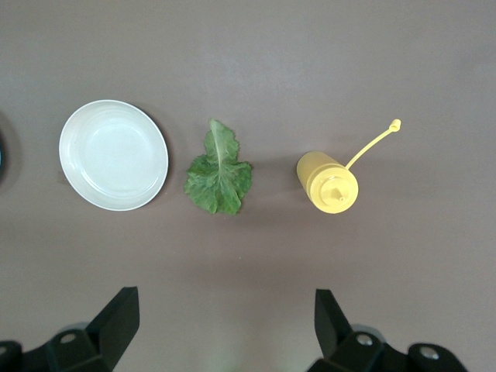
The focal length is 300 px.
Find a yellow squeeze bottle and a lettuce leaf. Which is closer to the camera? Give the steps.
Yellow squeeze bottle: pixel (329, 184), depth ≈ 37.5 cm
Lettuce leaf: pixel (218, 184), depth ≈ 54.1 cm
Depths: 37.5 < 54.1
Answer: yellow squeeze bottle
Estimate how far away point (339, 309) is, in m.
0.125
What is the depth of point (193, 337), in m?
0.642
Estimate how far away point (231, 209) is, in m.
0.551
